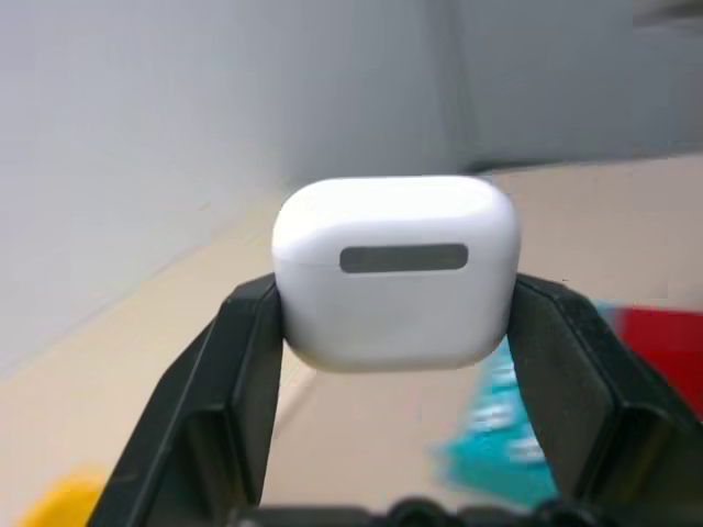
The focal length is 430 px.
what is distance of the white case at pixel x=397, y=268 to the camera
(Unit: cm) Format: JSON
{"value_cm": 8.2}
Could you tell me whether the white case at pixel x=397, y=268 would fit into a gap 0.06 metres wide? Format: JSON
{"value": true}
